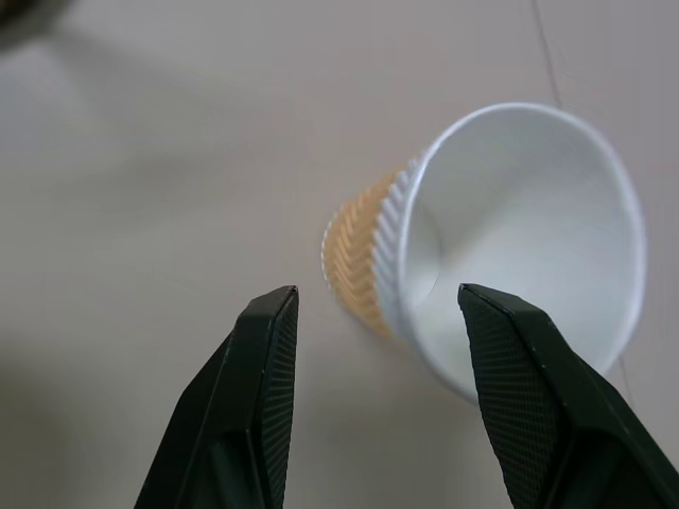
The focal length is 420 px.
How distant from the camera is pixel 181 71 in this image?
0.532 ft

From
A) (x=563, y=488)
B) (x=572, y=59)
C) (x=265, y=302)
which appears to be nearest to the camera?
(x=563, y=488)

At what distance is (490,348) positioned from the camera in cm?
8.3

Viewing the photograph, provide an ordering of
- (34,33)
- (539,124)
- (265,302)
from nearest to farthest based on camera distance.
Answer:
(265,302) → (539,124) → (34,33)

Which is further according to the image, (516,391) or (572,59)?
(572,59)

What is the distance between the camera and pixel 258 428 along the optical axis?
61 millimetres

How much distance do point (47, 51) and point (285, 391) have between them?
14.8 cm

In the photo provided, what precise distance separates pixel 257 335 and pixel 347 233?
0.098 metres

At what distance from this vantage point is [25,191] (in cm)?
14.4

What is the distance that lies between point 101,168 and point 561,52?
247mm

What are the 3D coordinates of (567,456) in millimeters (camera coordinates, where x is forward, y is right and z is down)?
(60, 33, 29)

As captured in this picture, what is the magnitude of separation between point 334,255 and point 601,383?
11.8cm

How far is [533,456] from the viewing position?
6.7 centimetres

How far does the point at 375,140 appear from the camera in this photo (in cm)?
19.3

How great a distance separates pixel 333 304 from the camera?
0.586 ft

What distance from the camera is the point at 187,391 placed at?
0.066 meters

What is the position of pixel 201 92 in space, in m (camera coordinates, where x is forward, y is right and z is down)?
(0.165, -0.053, -0.064)

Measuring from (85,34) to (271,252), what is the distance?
10.4cm

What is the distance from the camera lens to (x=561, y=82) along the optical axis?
0.238 m

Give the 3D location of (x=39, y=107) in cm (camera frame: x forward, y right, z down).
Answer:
(14.5, -10.3, -5.1)

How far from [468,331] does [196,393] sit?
6.2 cm

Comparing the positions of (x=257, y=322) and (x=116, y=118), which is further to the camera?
(x=116, y=118)

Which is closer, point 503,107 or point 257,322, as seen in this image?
point 257,322
